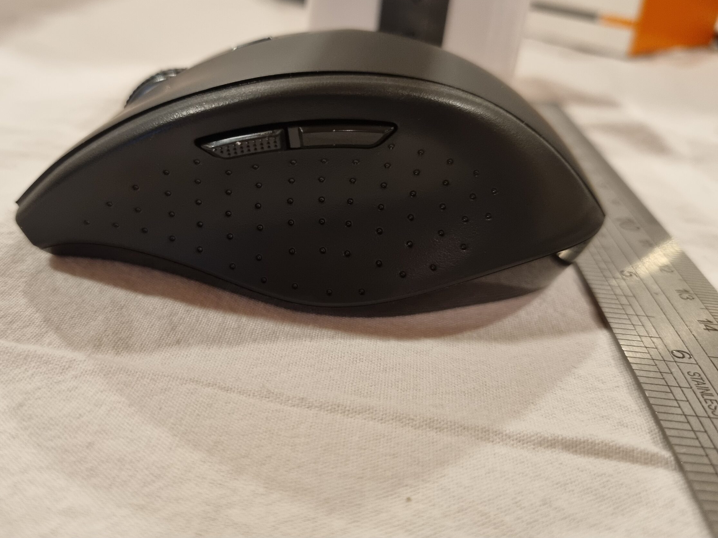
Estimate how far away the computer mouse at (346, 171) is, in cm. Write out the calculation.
Edges: (95, 130), (586, 244)
Physical span ≈ 10.8 cm
Span in the image = √((586 - 95)² + (244 - 130)²) = 504 px
Focal length ≈ 620 px
Depth = focal length × physical span / span in the image = 620 × 10.8 / 504 = 13.3 cm
